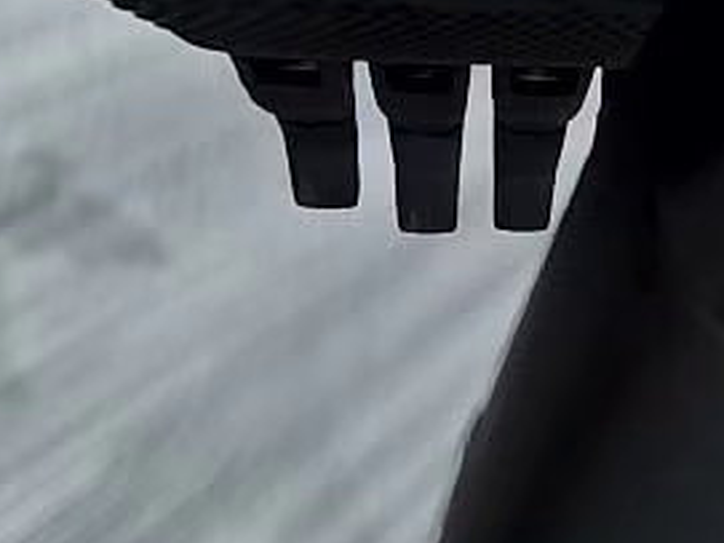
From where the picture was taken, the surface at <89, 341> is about sixty-four centimetres away.
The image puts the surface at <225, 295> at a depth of sixty-eight centimetres.
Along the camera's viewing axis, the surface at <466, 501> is eight centimetres out.
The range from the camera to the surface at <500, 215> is fifteen centimetres.
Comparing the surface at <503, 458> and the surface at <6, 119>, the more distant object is the surface at <6, 119>.
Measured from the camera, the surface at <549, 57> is eight centimetres away.
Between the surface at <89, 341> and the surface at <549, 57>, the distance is sixty centimetres.
